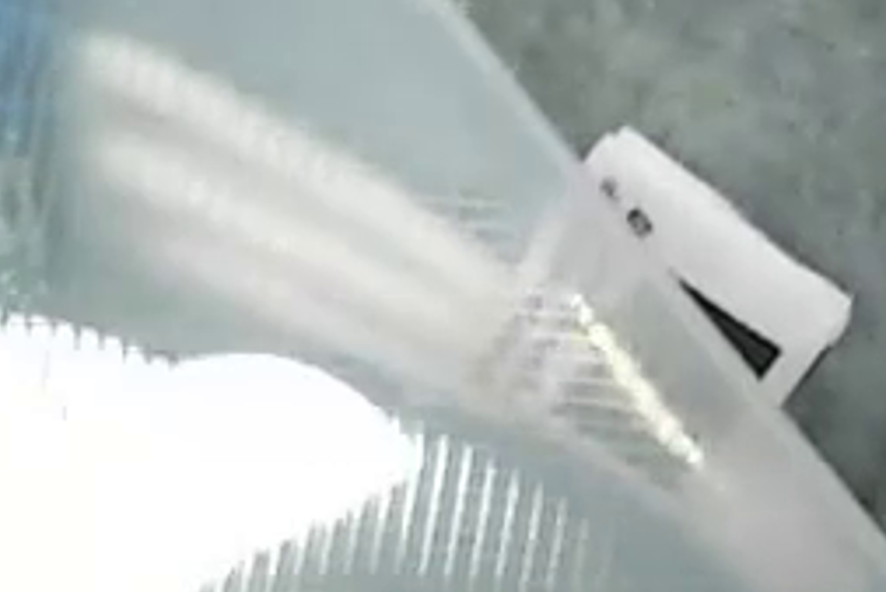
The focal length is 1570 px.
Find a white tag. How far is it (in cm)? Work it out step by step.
Position in the image: (772, 306)
Opposite edges: (633, 132), (817, 357)
Size in the image = √((817 - 633)² + (357 - 132)²) = 291 px
True size ≈ 3.0 cm
Distance from the camera = focal length × true size / size in the image = 1570 × 3.0 / 291 = 16.2 cm
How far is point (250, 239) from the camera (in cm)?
14.8
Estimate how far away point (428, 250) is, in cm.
14.9
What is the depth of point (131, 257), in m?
0.148
